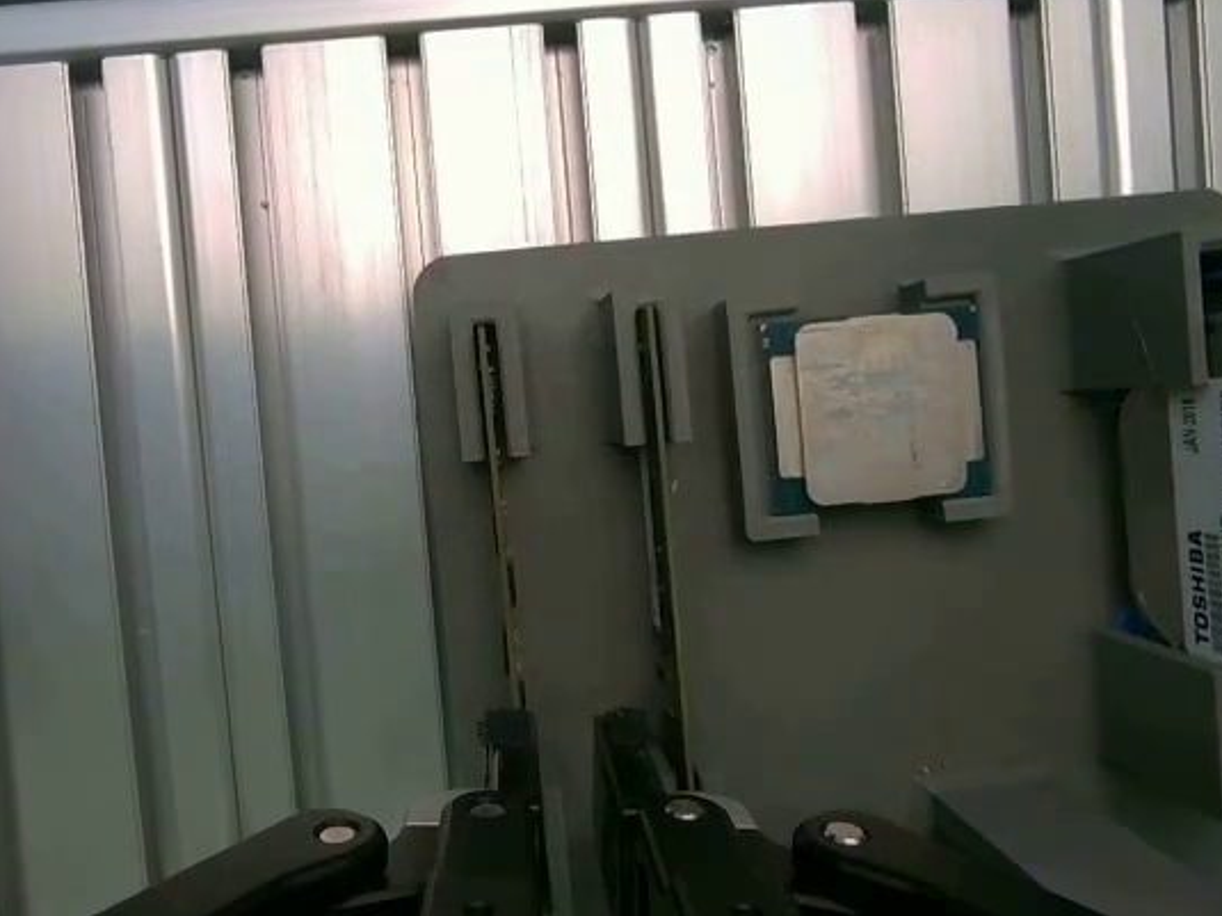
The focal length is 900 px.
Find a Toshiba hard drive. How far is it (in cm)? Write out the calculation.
Position in the image: (1204, 553)
Edges: (1178, 394), (1178, 647)
Span in the image = 647 - 394 = 253 px
Real span: about 5.8 cm
Depth = focal length * real span / span in the image = 900 * 5.8 / 253 = 20.6 cm
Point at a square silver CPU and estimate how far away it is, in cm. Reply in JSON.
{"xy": [878, 410], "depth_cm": 20.8}
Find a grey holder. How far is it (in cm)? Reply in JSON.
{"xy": [873, 652], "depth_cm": 22.3}
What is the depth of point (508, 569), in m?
0.214
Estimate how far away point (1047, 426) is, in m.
0.222
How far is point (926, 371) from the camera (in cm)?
20.8
